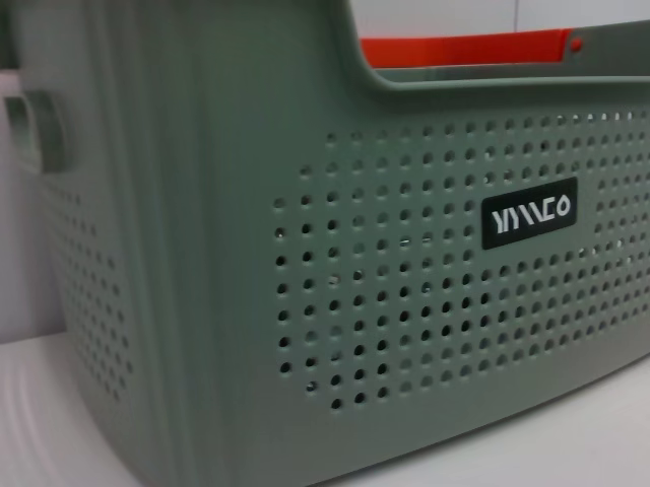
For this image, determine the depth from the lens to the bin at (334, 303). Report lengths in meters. Its depth is about 0.228 m.
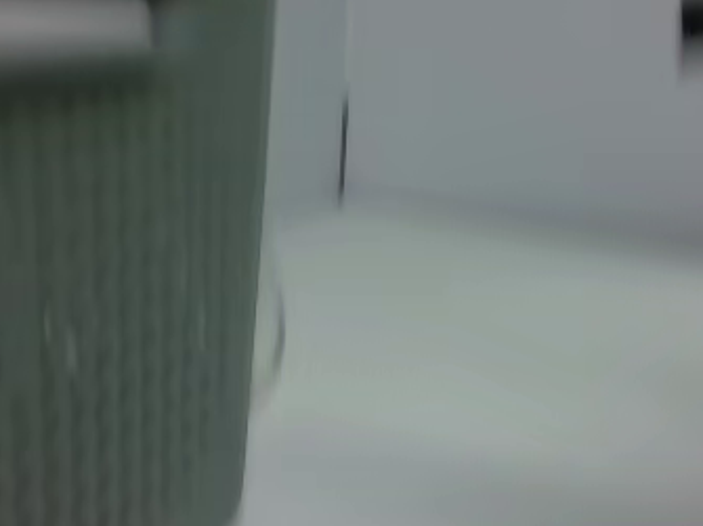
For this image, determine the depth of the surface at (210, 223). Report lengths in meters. Its depth is about 0.348 m.
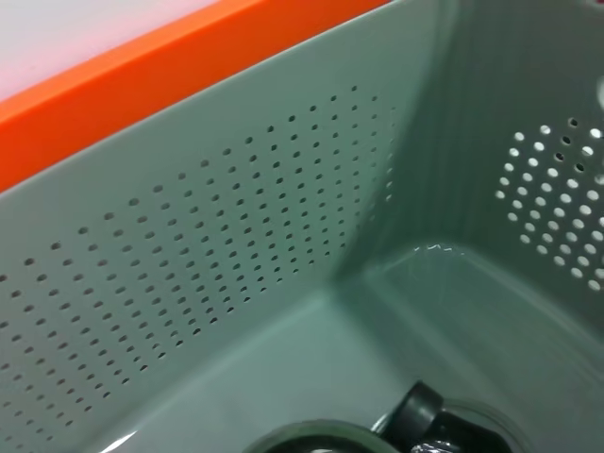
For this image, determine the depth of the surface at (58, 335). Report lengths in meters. Its depth is about 0.237 m.
